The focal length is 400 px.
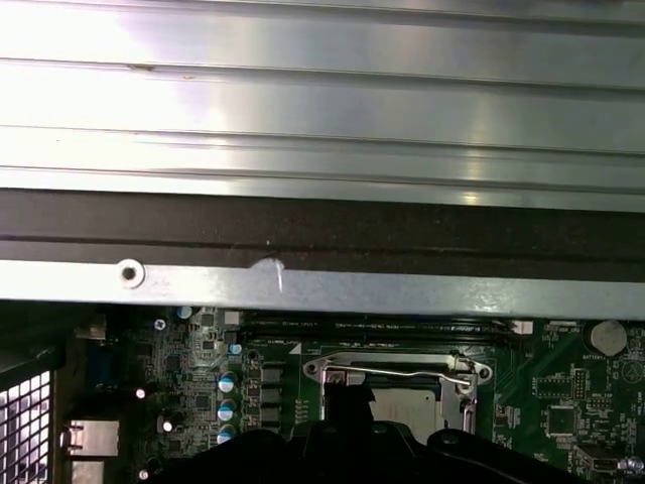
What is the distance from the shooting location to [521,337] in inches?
8.03

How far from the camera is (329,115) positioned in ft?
0.783

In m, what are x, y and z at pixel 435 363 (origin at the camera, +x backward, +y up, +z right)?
(-0.215, -0.063, 0.061)

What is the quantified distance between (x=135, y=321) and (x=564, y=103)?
27.9 centimetres

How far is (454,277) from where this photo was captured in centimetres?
6.7

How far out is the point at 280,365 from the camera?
21.5cm

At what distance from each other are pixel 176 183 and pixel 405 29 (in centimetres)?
16.7

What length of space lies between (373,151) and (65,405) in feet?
0.686

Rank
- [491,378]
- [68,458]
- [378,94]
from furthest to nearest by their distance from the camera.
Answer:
[378,94] → [491,378] → [68,458]

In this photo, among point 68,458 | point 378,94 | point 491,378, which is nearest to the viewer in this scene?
point 68,458

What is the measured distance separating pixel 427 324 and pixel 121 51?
23.6 centimetres

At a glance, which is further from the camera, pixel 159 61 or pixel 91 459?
pixel 159 61

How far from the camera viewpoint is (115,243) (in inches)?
2.57

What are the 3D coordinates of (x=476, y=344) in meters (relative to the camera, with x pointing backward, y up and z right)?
(-0.216, -0.053, 0.084)

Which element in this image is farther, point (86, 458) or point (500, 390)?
point (500, 390)

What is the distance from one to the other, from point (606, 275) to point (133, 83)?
25.4cm

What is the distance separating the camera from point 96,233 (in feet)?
0.213

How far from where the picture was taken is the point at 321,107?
0.238 m

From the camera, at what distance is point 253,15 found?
235 millimetres

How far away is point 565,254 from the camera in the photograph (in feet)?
0.221

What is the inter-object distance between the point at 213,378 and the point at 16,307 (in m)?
0.116

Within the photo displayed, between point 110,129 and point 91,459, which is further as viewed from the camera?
point 110,129

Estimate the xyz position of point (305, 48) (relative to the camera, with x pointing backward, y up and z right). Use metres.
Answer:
(-0.237, 0.119, -0.010)
